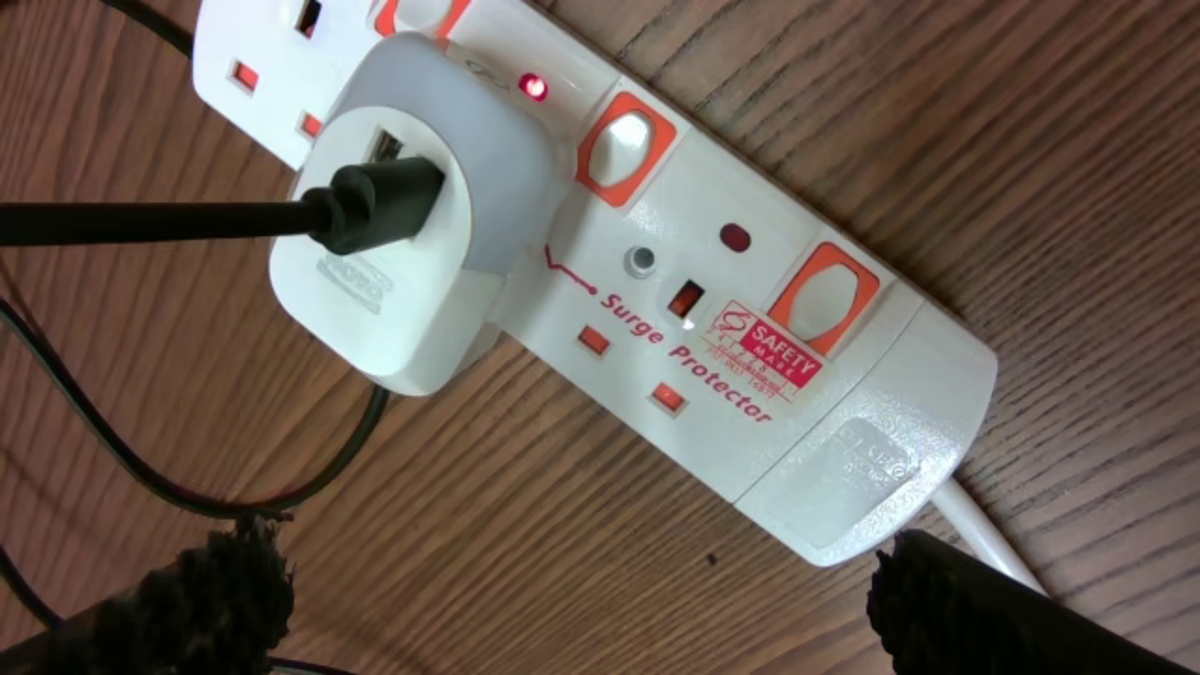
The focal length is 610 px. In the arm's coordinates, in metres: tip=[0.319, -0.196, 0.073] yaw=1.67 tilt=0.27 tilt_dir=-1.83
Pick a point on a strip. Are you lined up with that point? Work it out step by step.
Strip: pixel (750, 357)
Going straight down, the gripper lands at: (655, 407)
Gap right in the image ≈ 0.021 m
Gap up in the image ≈ 0.015 m
Image right, in the arm's axes = (cos(yaw), sin(yaw)) = (cos(1.67), sin(1.67)) = (-0.099, 0.995)
Image up, in the arm's axes = (-sin(yaw), cos(yaw)) = (-0.995, -0.099)
Move = gap right × image right + gap up × image up = 0.021 × (-0.099, 0.995) + 0.015 × (-0.995, -0.099) = (-0.017, 0.019) m
Target = tip + move = (0.319, -0.196) + (-0.017, 0.019) = (0.302, -0.177) m
Distance to move = √((-0.017)² + 0.019²) = 0.025 m
Lined up (within 0.02 m)? 0.025 ≥ 0.02, so no
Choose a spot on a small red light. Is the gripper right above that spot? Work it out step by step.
Small red light: pixel (535, 87)
Going straight down, the gripper lands at: (655, 407)
Gap right in the image ≈ -0.029 m
Gap up in the image ≈ 0.071 m
Image right, in the arm's axes = (cos(yaw), sin(yaw)) = (cos(1.67), sin(1.67)) = (-0.099, 0.995)
Image up, in the arm's axes = (-sin(yaw), cos(yaw)) = (-0.995, -0.099)
Move = gap right × image right + gap up × image up = -0.029 × (-0.099, 0.995) + 0.071 × (-0.995, -0.099) = (-0.068, -0.036) m
Target = tip + move = (0.319, -0.196) + (-0.068, -0.036) = (0.251, -0.232) m
Distance to move = √((-0.068)² + (-0.036)²) = 0.077 m
Lined up (within 0.02 m)? 0.077 ≥ 0.02, so no
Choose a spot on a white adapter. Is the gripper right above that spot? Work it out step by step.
White adapter: pixel (398, 306)
Going straight down, the gripper lands at: (655, 407)
Gap right in the image ≈ -0.044 m
Gap up in the image ≈ 0.032 m
Image right, in the arm's axes = (cos(yaw), sin(yaw)) = (cos(1.67), sin(1.67)) = (-0.099, 0.995)
Image up, in the arm's axes = (-sin(yaw), cos(yaw)) = (-0.995, -0.099)
Move = gap right × image right + gap up × image up = -0.044 × (-0.099, 0.995) + 0.032 × (-0.995, -0.099) = (-0.027, -0.047) m
Target = tip + move = (0.319, -0.196) + (-0.027, -0.047) = (0.292, -0.243) m
Distance to move = √((-0.027)² + (-0.047)²) = 0.054 m
Lined up (within 0.02 m)? 0.054 ≥ 0.02, so no
